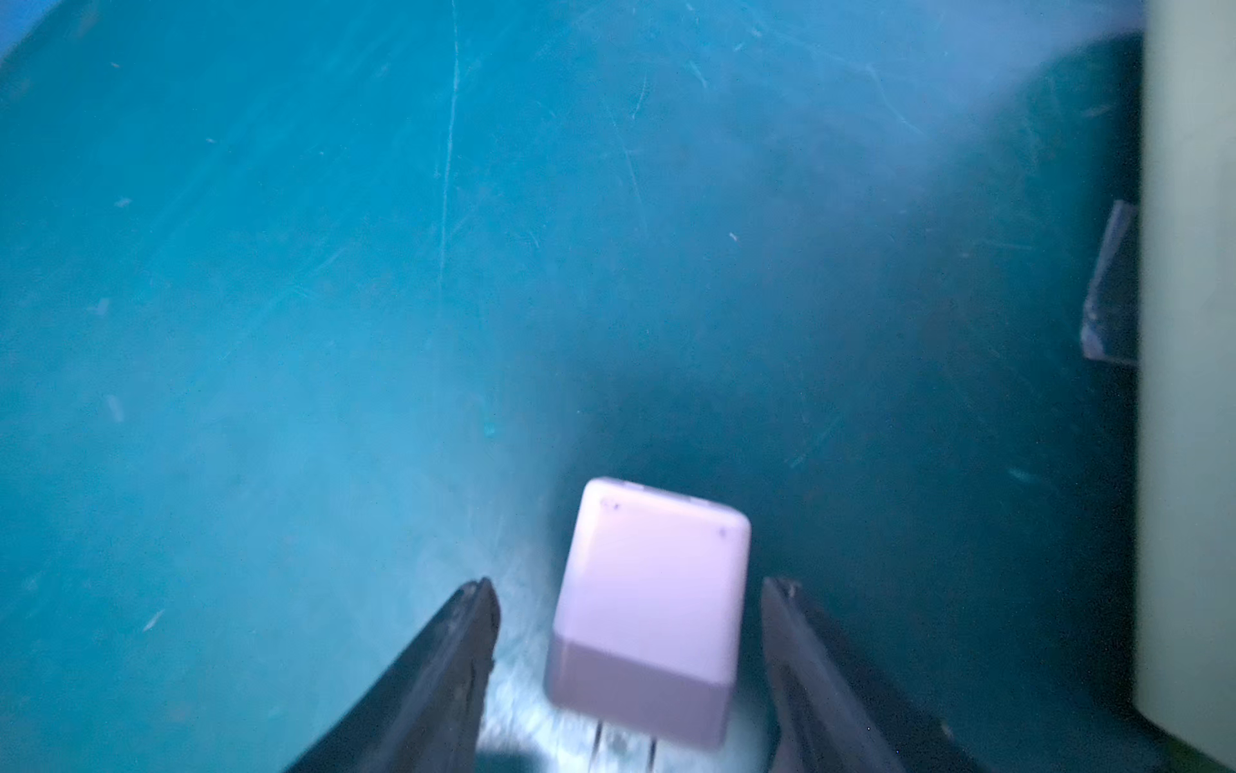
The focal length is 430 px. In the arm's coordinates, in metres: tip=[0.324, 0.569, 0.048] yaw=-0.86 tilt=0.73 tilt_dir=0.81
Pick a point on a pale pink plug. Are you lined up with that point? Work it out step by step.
Pale pink plug: at (652, 603)
Going straight down, the gripper lands at: (636, 628)
Offset right in the image ~ 0.003 m
Offset up in the image ~ 0.007 m
Image right, in the arm's axes = (cos(yaw), sin(yaw)) = (cos(-0.86), sin(-0.86)) = (0.652, -0.758)
Image up, in the arm's axes = (-sin(yaw), cos(yaw)) = (0.758, 0.652)
Move = offset right * image right + offset up * image up = 0.003 * (0.652, -0.758) + 0.007 * (0.758, 0.652) = (0.007, 0.002) m
Target = tip + move = (0.324, 0.569) + (0.007, 0.002) = (0.331, 0.571) m
Length of the move = sqrt(0.007**2 + 0.002**2) = 0.007 m
Lined up (within 0.02 m)? 0.007 < 0.02, so yes
